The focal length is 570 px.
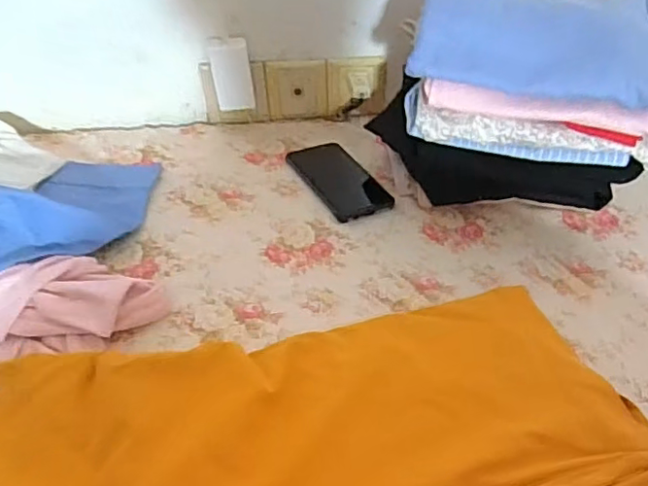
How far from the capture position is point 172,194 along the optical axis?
73.8 centimetres

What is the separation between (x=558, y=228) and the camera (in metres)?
0.69

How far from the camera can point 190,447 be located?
442 mm

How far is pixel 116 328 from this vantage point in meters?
0.54

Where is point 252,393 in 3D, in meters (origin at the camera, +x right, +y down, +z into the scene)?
(-0.059, 0.126, 0.477)

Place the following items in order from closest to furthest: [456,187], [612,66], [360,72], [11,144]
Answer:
1. [612,66]
2. [456,187]
3. [11,144]
4. [360,72]

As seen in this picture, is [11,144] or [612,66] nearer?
[612,66]

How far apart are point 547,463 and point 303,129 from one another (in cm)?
60.9

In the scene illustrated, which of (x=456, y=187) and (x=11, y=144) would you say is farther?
(x=11, y=144)

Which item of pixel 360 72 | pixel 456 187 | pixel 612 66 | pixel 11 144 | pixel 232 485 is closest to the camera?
pixel 232 485

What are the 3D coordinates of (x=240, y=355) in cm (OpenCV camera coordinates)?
(-7.1, 9.9, 50.4)

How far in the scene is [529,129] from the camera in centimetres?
60.6

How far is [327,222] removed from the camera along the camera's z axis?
694mm

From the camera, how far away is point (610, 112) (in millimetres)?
586

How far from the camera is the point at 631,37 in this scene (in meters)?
0.60

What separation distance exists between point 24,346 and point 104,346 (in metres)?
0.07

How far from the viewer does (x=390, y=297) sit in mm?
593

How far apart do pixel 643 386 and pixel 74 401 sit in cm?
49.7

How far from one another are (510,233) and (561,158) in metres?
0.11

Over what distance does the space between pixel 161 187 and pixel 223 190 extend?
74mm

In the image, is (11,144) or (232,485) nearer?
(232,485)

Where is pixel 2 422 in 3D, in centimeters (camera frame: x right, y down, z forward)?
(-24.1, 13.8, 46.0)

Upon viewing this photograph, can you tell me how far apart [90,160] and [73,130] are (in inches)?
4.03
